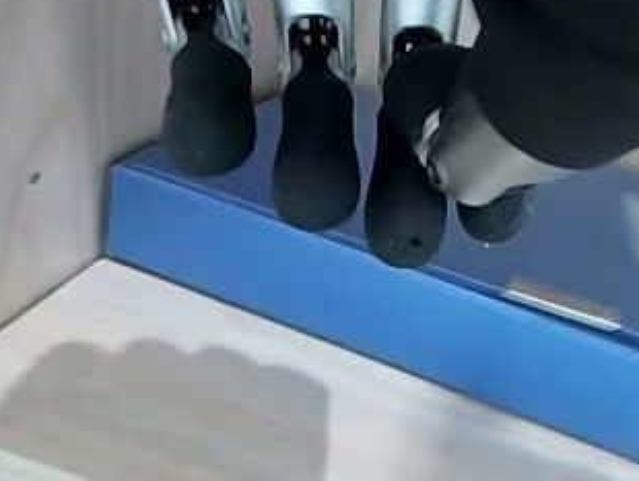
Depth of the spot at pixel (64, 287) from the viewer?
0.201 meters
Say which is nearer to the lens: the spot at pixel (250, 294) or the spot at pixel (328, 13).
The spot at pixel (328, 13)
For this image, determine the depth of the spot at pixel (495, 372).
0.189 meters
